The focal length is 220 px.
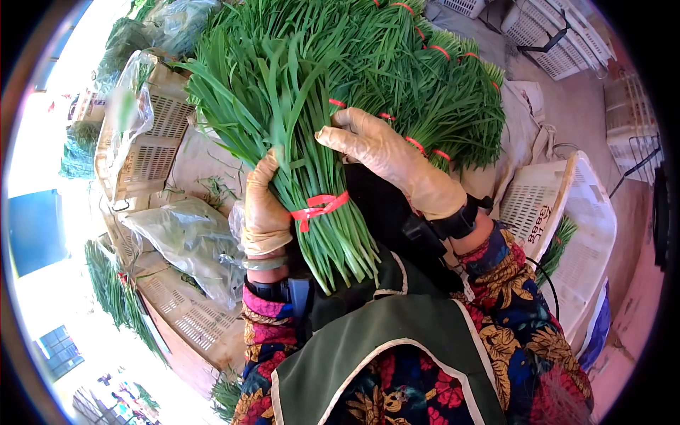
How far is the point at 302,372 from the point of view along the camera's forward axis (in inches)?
7.26

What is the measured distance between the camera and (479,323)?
168mm

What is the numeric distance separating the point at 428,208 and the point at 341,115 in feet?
0.514

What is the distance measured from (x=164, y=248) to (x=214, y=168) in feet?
1.374

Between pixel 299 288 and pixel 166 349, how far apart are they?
92.3 cm

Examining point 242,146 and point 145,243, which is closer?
point 242,146

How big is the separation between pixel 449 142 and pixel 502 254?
50.1 cm

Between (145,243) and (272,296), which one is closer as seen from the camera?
(272,296)

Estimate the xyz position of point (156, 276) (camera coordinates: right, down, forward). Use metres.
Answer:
(-0.826, 0.268, 0.701)

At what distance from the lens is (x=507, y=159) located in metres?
0.604

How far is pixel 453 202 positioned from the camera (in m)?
0.215

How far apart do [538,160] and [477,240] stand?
33.57 inches

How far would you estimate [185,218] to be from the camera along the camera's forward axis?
28.80 inches

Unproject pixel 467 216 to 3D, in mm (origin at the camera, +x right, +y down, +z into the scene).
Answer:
(149, -2, 220)

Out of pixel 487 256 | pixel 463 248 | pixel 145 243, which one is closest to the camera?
pixel 487 256

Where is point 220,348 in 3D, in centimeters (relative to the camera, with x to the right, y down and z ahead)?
(-46.1, 50.9, 64.2)

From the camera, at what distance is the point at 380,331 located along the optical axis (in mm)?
165

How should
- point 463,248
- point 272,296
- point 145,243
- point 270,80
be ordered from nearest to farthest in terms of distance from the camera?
point 270,80, point 463,248, point 272,296, point 145,243

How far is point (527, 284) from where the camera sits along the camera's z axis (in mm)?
190

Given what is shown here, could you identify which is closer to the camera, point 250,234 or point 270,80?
point 270,80

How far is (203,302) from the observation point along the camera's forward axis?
2.511 ft

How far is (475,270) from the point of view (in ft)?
0.802

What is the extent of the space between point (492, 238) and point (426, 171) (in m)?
0.124
